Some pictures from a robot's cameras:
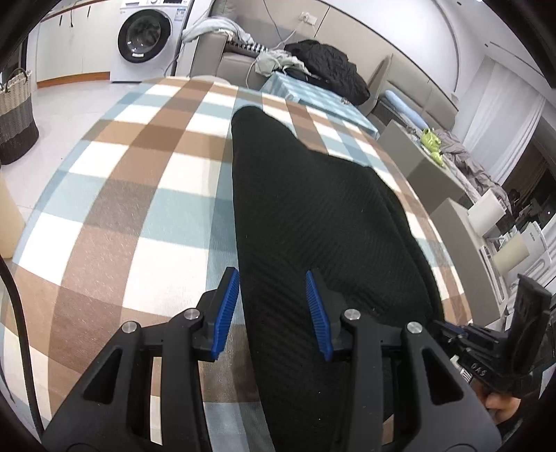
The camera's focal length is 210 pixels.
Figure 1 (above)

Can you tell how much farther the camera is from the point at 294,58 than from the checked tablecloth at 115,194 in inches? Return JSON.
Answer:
{"result_in": 50.0}
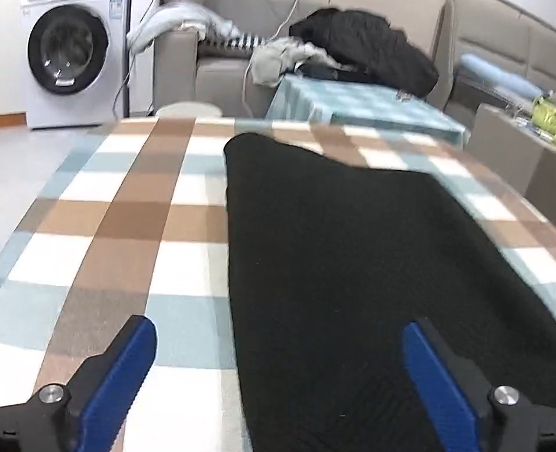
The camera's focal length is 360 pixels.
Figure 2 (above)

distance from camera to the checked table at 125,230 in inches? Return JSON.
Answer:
{"result_in": 13.7}
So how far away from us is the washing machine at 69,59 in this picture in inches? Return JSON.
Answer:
{"result_in": 72.7}
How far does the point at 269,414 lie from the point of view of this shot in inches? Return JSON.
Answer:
{"result_in": 7.3}
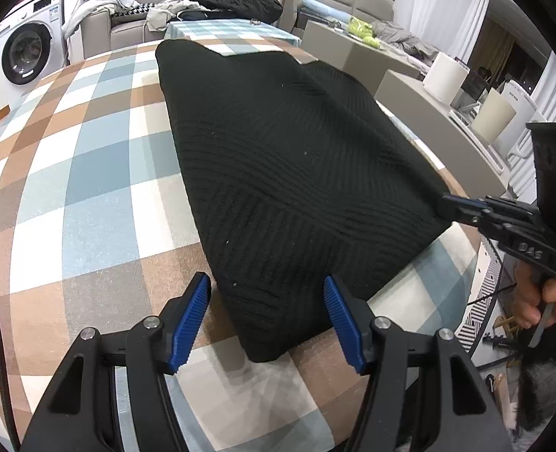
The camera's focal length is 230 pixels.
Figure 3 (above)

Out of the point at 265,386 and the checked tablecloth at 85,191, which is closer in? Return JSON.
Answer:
{"result": "point at 265,386"}
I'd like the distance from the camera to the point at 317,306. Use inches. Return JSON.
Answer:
{"result_in": 5.3}
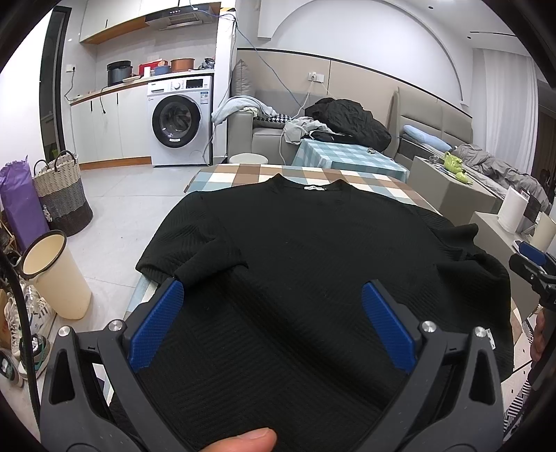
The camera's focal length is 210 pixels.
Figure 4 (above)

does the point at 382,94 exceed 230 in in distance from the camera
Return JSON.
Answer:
{"result": false}
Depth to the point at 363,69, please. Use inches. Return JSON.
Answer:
{"result_in": 92.6}
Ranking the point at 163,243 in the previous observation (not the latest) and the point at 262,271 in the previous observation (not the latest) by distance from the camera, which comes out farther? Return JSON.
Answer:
{"result": "point at 163,243 in the previous observation (not the latest)"}
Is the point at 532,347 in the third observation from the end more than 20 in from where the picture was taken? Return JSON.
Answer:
{"result": false}
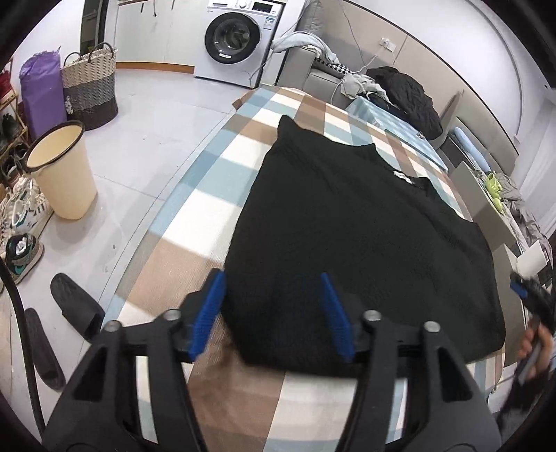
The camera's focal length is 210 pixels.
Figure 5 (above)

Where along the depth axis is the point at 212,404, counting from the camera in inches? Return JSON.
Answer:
{"result_in": 4.3}
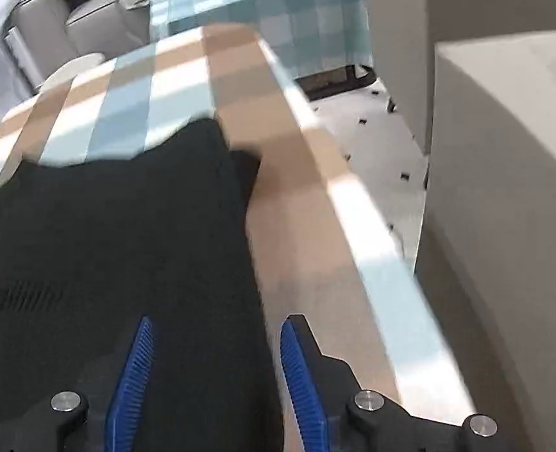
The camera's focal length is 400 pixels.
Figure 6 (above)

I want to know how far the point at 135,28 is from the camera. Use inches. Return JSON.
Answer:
{"result_in": 64.9}
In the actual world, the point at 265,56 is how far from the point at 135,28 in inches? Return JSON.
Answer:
{"result_in": 61.8}
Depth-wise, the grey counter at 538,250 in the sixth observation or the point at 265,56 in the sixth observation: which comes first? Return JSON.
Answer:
{"result": "grey counter at 538,250 in the sixth observation"}
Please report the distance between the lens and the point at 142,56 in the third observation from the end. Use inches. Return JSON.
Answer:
{"result_in": 80.0}
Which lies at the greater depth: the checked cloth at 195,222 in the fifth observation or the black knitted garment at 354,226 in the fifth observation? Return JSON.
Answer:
{"result": "black knitted garment"}
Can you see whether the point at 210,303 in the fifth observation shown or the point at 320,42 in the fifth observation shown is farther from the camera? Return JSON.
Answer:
{"result": "point at 320,42 in the fifth observation shown"}
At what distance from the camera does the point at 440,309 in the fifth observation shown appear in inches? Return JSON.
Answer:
{"result_in": 7.5}
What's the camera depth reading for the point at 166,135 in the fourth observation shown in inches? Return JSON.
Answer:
{"result_in": 82.1}
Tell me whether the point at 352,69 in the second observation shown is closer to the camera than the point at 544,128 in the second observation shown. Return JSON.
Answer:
{"result": false}
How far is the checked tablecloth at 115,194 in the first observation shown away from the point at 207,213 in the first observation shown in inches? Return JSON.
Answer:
{"result_in": 4.5}
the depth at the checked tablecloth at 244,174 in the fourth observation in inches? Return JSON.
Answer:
{"result_in": 26.3}
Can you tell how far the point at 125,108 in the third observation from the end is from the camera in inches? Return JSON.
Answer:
{"result_in": 79.0}
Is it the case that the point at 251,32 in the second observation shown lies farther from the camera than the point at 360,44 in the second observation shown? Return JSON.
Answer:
{"result": true}
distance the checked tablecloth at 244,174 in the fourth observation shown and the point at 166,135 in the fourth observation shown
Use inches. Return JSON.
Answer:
{"result_in": 77.0}
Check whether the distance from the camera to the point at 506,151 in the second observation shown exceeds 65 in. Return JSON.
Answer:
{"result": false}
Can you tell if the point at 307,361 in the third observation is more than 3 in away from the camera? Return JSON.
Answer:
{"result": true}
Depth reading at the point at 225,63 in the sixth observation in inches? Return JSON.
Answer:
{"result_in": 17.6}
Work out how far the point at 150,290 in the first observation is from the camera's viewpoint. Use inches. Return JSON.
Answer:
{"result_in": 6.4}
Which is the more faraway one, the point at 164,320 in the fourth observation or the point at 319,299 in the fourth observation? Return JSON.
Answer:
{"result": "point at 319,299 in the fourth observation"}
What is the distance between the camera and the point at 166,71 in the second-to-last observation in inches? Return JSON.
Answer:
{"result_in": 77.2}
